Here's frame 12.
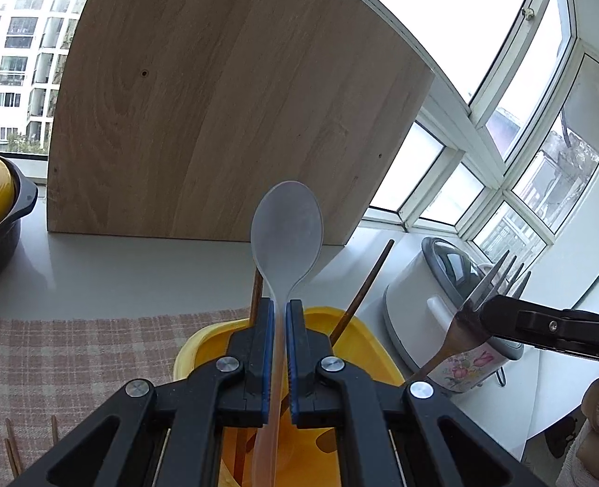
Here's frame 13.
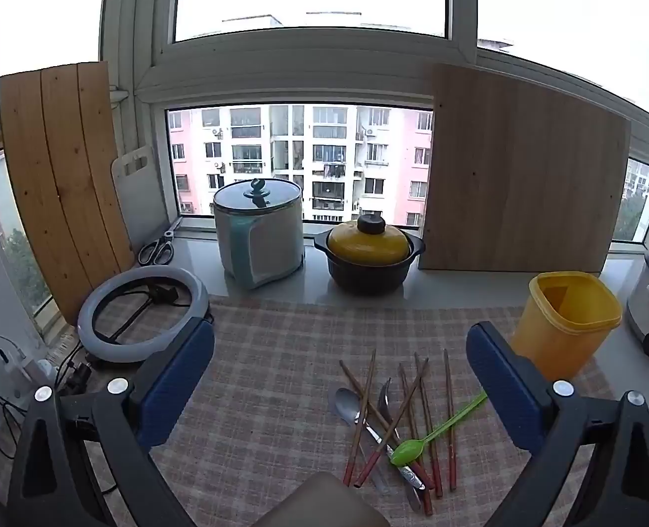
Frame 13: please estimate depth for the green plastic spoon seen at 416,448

Its depth is about 275 mm.

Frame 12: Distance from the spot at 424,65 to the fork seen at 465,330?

Approximately 495 mm.

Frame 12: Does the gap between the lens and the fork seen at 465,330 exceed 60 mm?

Yes.

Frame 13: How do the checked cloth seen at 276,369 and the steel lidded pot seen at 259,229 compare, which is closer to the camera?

The checked cloth is nearer.

